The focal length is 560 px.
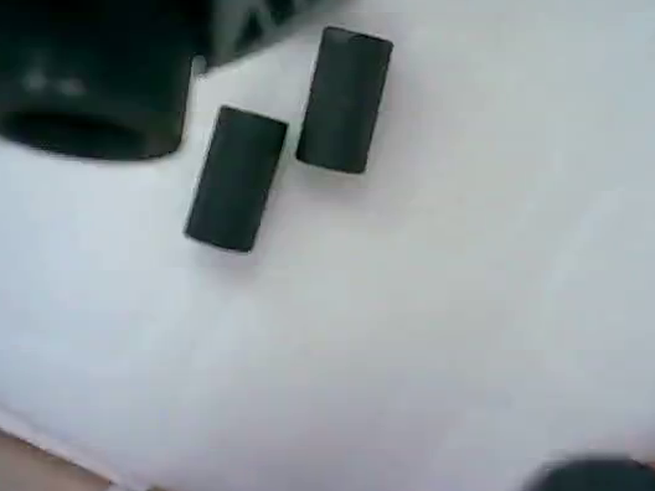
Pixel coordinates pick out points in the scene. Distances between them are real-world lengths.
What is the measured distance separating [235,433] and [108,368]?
0.252 feet

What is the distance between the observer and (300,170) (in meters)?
0.333

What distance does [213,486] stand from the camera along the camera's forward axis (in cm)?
30.5

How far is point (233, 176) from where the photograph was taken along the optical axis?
0.988 feet

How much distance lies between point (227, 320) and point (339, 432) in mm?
86

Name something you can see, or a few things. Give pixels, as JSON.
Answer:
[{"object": "black sleeve", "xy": [237, 180]}, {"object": "spare sleeve", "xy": [345, 101]}]

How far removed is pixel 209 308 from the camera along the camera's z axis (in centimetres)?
31.9

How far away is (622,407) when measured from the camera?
32.1 centimetres

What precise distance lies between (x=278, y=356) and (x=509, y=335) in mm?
132

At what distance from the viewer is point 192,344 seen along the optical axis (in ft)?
1.037

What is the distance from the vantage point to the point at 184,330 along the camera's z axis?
31.7 centimetres

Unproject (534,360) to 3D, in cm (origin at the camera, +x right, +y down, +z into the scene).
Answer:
(11.8, 6.5, 32.2)

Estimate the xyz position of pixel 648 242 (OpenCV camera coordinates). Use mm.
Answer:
(193, -2, 336)

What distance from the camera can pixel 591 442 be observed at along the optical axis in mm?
317

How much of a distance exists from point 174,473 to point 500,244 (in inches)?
8.68
